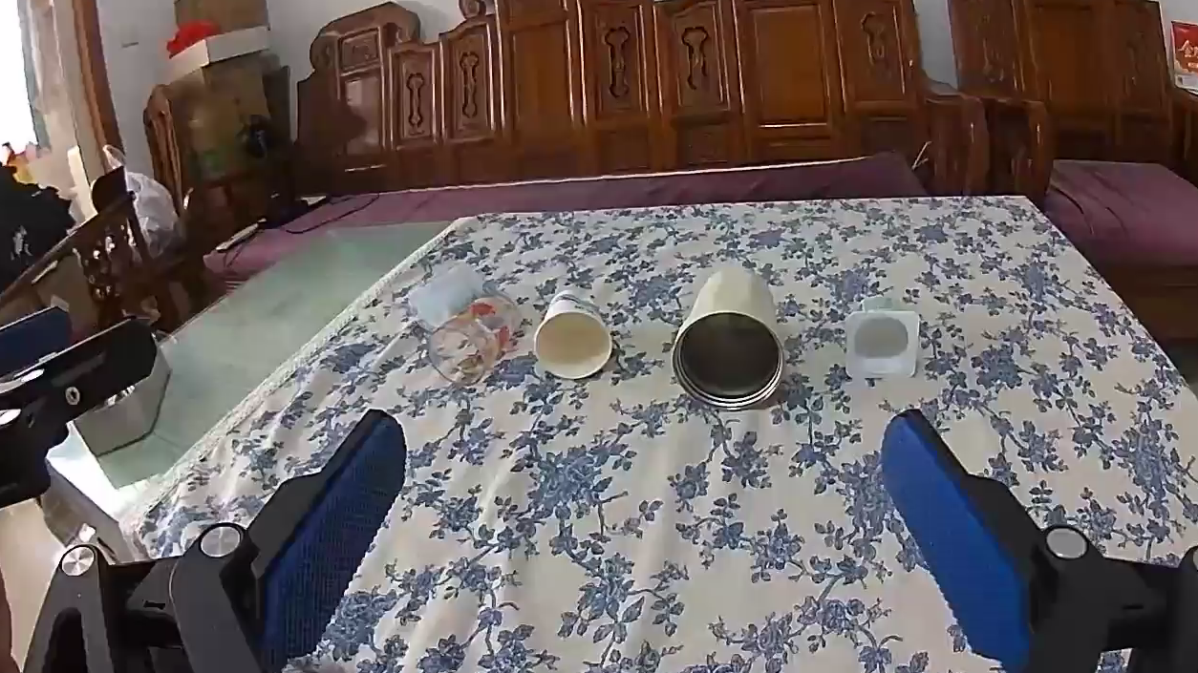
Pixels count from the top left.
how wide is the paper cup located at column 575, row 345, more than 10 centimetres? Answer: No
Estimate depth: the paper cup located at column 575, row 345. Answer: Approx. 54.7 centimetres
